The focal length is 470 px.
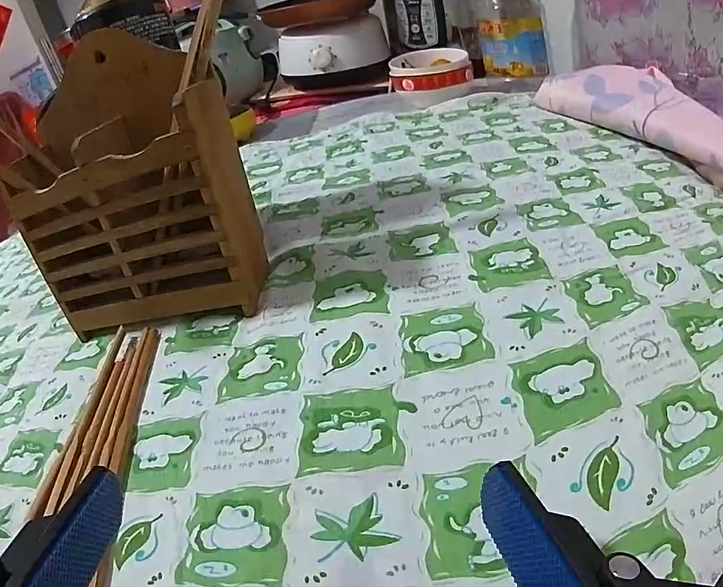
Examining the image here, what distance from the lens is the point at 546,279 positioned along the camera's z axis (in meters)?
0.248

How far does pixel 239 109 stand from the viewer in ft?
2.295

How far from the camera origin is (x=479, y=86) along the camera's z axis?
0.610m

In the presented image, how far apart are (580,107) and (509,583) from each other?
47.5 cm

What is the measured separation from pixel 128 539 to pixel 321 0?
0.857 m

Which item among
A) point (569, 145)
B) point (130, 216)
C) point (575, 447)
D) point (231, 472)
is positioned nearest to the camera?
point (575, 447)

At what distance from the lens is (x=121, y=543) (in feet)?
0.505

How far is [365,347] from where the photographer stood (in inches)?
9.01

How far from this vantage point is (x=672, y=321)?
20.1cm

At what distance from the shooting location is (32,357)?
285mm

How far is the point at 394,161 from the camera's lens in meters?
0.441

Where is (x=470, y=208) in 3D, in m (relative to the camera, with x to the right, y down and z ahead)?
(0.079, -0.062, 0.329)

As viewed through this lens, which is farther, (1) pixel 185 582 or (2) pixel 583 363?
(2) pixel 583 363

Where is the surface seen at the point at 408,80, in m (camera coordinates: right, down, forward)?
(0.070, -0.293, 0.590)

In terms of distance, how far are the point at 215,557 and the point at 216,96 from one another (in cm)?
25.1

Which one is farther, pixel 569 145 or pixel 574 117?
pixel 574 117

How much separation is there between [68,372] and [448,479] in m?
0.249

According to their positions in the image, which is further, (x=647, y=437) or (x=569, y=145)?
(x=569, y=145)

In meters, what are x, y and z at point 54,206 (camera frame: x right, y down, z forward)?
(-0.185, -0.058, 0.237)

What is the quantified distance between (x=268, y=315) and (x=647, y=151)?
0.377 m

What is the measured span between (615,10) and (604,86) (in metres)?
0.160

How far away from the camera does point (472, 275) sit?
262 millimetres

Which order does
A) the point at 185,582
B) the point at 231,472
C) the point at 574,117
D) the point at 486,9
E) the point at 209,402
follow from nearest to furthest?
the point at 185,582 → the point at 231,472 → the point at 209,402 → the point at 574,117 → the point at 486,9
